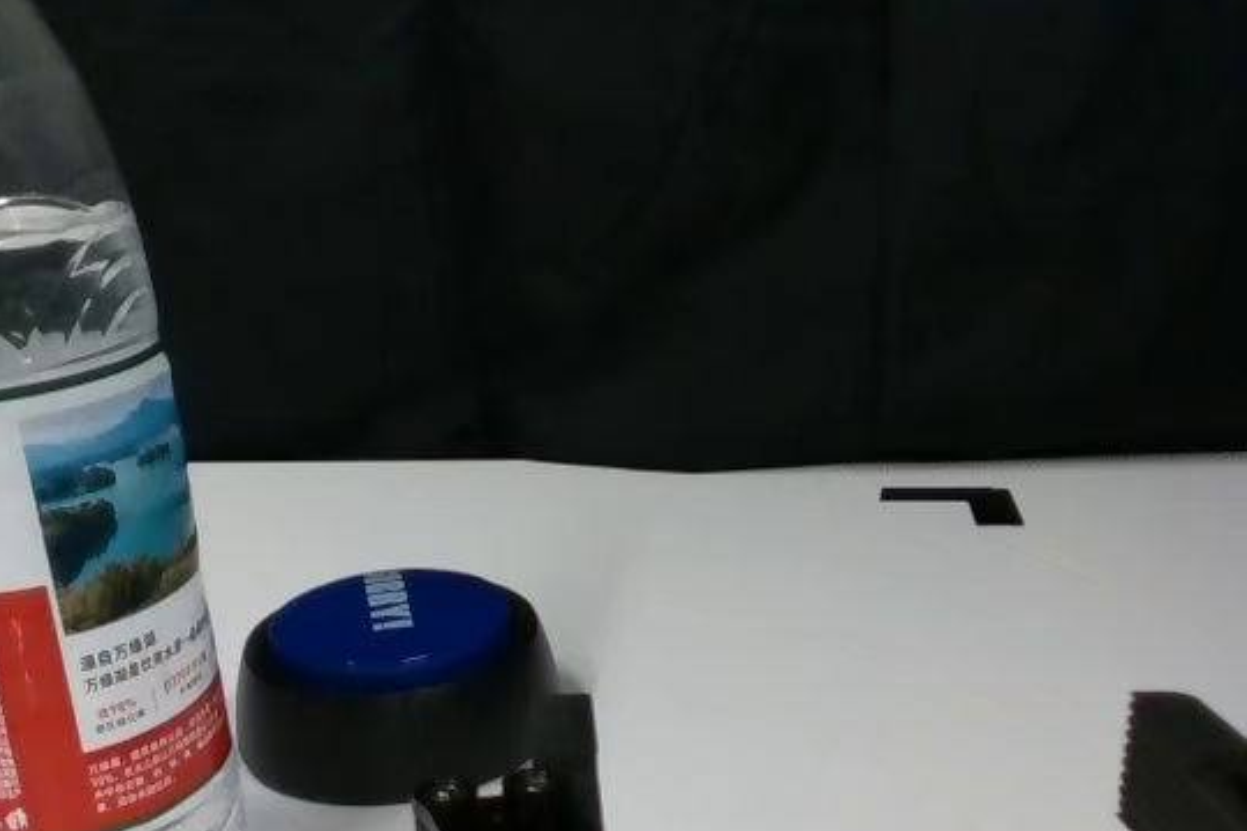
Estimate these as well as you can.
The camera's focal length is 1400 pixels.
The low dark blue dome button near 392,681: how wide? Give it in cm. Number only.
8.2

